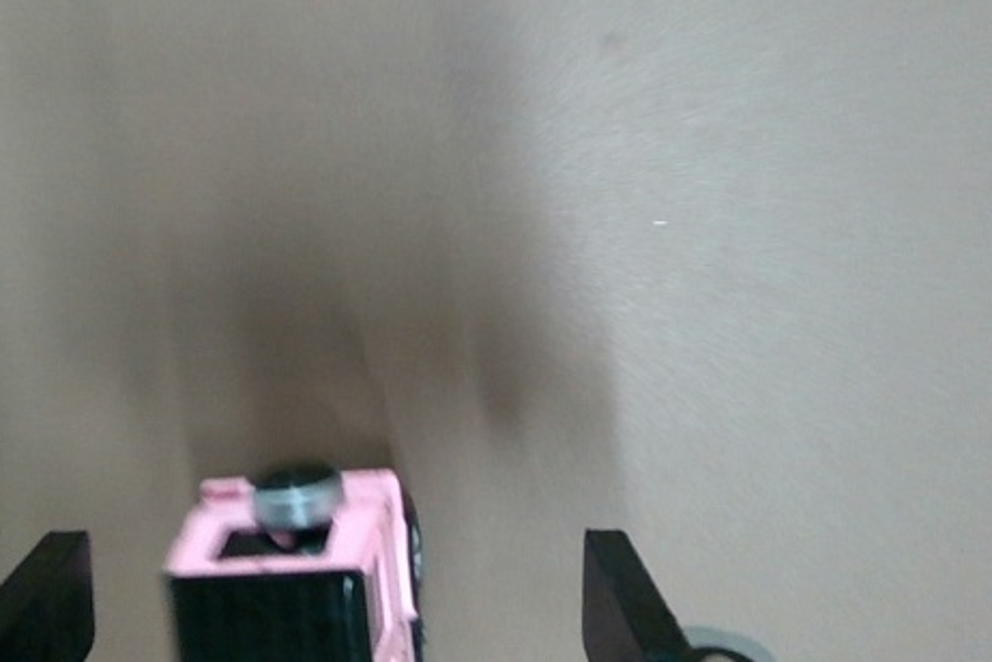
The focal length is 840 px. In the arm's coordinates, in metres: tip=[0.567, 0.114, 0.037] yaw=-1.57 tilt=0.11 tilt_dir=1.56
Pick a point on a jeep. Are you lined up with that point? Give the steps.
Jeep: at (301, 628)
Spot straight below the gripper: (338, 545)
Error right in the picture ≈ -0.004 m
Error up in the picture ≈ -0.007 m
Picture right, in the arm's axes = (cos(yaw), sin(yaw)) = (cos(-1.57), sin(-1.57)) = (0.001, -1.000)
Picture up, in the arm's axes = (-sin(yaw), cos(yaw)) = (1.000, 0.001)
Move = error right × picture right + error up × picture up = -0.004 × (0.001, -1.000) + (-0.007) × (1.000, 0.001) = (-0.007, 0.004) m
Target = tip + move = (0.567, 0.114) + (-0.007, 0.004) = (0.560, 0.118) m
Length of the move = √((-0.007)² + 0.004²) = 0.008 m
Lined up (within 0.02 m)? 0.008 < 0.02, so yes
